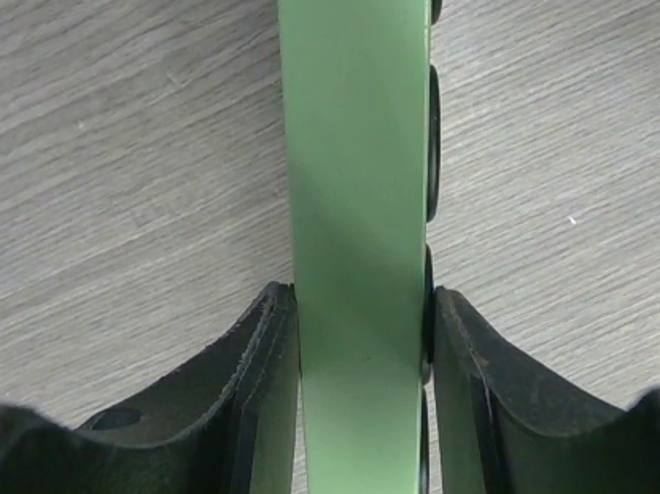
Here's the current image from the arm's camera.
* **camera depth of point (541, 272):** 22.1 centimeters
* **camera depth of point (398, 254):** 13.0 centimeters
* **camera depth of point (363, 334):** 13.9 centimeters
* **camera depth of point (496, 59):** 18.6 centimeters
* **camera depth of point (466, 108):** 19.2 centimeters
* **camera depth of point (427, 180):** 12.4 centimeters
